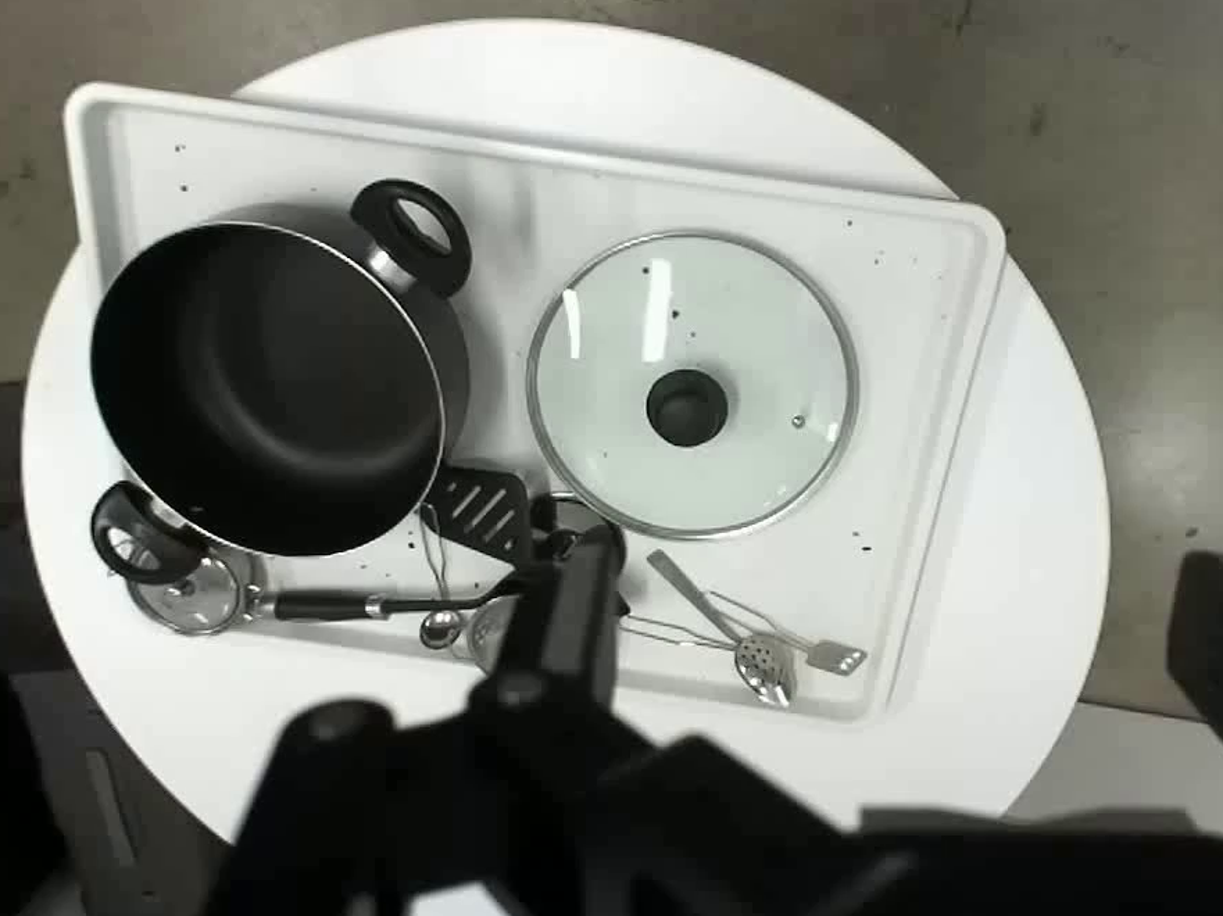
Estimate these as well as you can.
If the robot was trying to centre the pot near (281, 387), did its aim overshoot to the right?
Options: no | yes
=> yes
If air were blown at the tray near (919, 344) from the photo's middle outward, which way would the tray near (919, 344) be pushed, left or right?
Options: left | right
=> right
